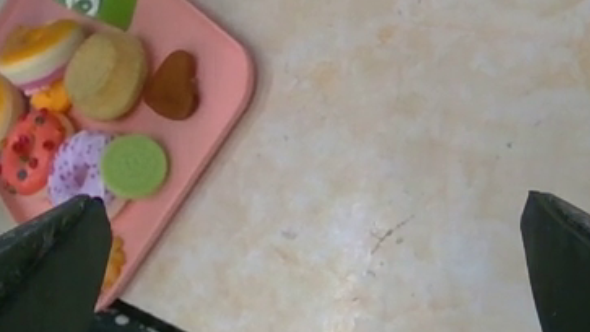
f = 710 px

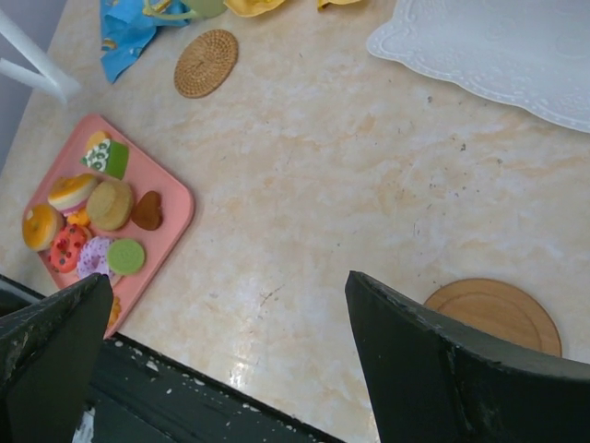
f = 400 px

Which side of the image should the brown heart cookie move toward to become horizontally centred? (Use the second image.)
right

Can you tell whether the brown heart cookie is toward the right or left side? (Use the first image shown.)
left

